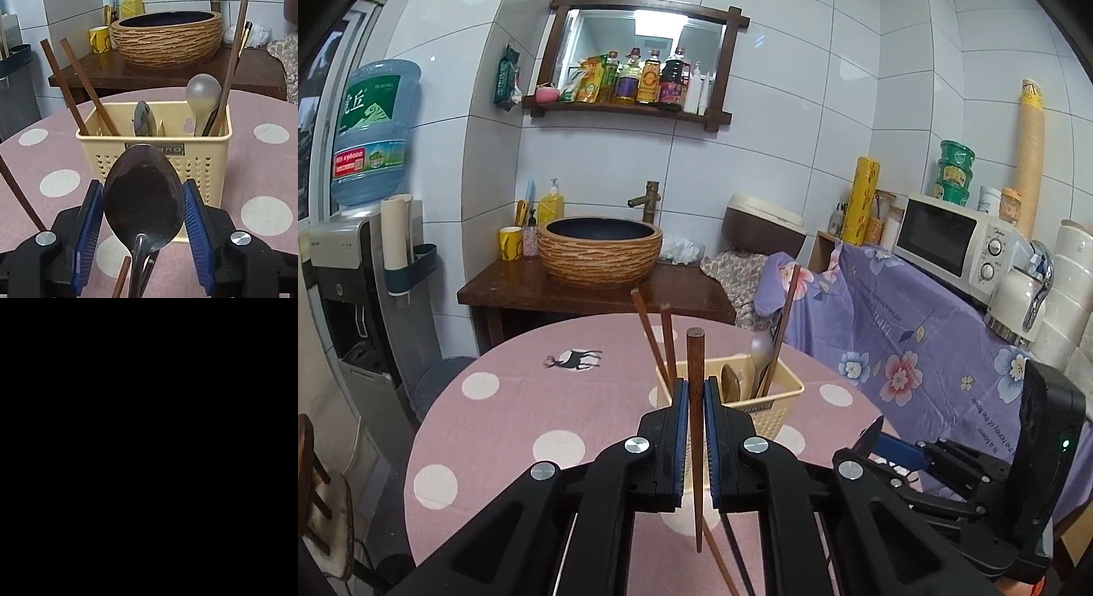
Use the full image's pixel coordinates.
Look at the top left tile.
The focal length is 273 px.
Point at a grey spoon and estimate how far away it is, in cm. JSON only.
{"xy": [203, 93], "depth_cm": 26.8}
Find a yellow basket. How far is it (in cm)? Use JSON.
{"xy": [200, 159], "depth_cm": 23.4}
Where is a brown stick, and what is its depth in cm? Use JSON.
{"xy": [233, 66], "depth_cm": 25.8}
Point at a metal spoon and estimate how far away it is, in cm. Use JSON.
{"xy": [144, 200], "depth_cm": 10.9}
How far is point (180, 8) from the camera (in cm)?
111.1
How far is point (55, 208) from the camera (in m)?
0.377
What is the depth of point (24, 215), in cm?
36.7
